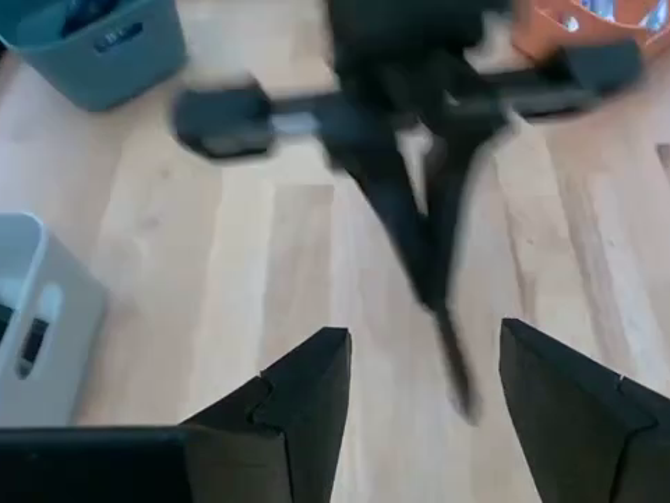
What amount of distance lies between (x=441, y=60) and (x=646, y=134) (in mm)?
307

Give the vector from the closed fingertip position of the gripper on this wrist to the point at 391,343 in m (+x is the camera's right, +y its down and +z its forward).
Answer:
(0.018, 0.043, 0.203)

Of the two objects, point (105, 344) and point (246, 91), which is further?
point (105, 344)

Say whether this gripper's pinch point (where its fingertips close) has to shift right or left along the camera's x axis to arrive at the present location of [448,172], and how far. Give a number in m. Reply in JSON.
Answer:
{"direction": "right", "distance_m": 0.026}

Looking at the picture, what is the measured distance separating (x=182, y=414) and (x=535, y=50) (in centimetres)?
42.7

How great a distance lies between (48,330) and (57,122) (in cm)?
24.6

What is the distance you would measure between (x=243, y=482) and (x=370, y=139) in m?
0.14

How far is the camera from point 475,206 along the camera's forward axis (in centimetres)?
35.4

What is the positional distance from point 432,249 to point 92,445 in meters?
0.17

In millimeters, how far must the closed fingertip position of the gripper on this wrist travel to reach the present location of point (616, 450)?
54

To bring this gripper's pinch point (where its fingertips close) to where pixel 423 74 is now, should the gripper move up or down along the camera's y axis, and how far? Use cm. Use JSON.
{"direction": "up", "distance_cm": 8.9}

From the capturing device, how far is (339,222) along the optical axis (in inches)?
14.21

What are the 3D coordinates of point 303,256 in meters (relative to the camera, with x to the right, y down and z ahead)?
(-0.023, 0.004, 0.350)

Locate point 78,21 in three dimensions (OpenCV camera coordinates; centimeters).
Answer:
(-25.1, -22.7, 47.3)

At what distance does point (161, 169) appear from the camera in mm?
405

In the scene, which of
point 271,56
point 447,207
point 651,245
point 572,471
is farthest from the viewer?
point 271,56

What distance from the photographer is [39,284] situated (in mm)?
276

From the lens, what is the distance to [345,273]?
0.34 metres

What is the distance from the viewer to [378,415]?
0.29 m

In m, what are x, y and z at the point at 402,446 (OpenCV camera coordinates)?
(0.043, 0.122, 0.279)

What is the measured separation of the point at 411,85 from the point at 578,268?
22.5 centimetres

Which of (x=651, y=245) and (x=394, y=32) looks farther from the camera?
(x=651, y=245)

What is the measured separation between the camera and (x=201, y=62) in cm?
46.5

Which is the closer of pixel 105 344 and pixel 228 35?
pixel 105 344

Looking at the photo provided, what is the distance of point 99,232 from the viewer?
38.0 cm

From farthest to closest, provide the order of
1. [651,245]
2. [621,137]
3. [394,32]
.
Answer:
1. [621,137]
2. [651,245]
3. [394,32]

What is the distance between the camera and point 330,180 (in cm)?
38.1
